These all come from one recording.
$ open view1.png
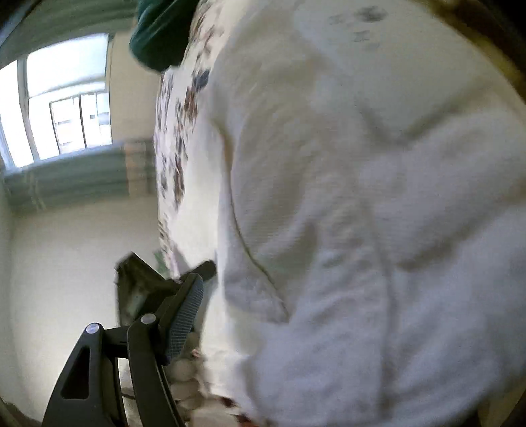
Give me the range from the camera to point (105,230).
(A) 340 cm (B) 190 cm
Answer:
B
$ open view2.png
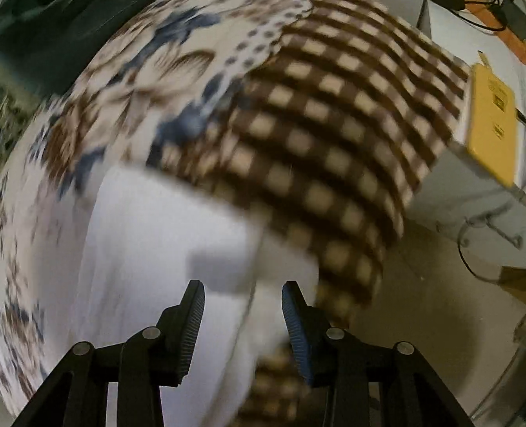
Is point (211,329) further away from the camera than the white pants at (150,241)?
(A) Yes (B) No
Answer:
B
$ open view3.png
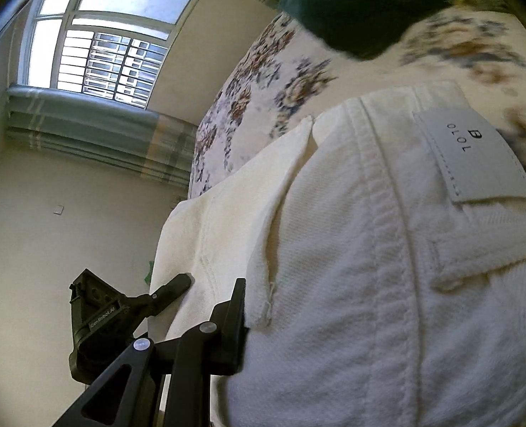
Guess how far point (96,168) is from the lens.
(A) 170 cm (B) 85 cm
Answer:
A
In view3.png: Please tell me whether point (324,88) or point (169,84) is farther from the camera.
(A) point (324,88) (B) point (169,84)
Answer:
B
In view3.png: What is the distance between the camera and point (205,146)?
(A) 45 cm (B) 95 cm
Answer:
A
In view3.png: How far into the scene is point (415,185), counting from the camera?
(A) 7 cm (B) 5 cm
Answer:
A
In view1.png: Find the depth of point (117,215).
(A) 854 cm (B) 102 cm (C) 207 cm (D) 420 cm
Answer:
C
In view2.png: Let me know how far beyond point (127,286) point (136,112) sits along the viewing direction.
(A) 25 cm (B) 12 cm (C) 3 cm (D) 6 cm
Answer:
C
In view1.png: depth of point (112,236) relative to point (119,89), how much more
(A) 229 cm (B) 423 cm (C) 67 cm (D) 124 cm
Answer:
C
